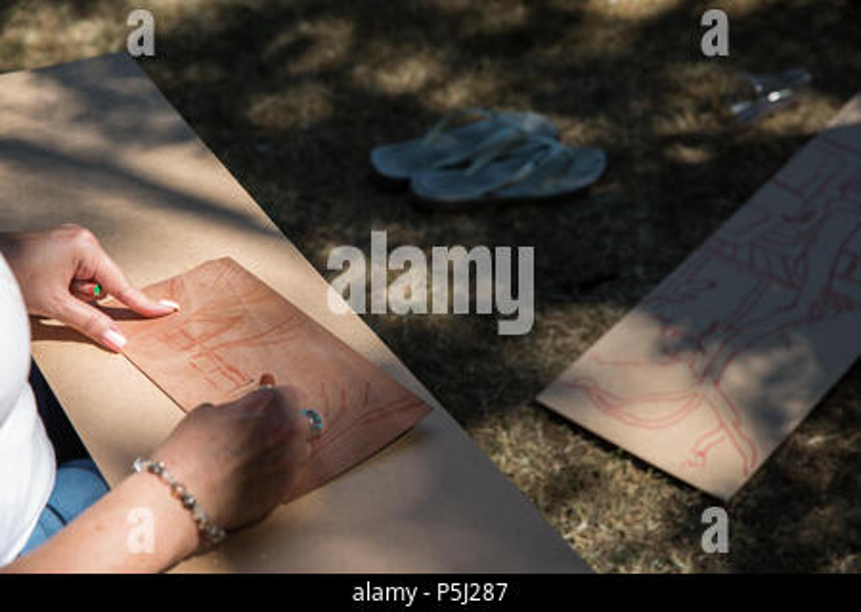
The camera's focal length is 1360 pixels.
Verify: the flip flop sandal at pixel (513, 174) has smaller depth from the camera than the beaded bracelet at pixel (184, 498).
no
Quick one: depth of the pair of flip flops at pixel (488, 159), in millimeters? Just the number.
1684
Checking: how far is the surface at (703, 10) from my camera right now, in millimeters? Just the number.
2031
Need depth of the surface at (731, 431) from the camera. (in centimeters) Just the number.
128
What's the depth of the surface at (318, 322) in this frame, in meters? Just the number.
0.87
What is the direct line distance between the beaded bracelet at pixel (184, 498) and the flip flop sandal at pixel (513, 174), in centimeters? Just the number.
99
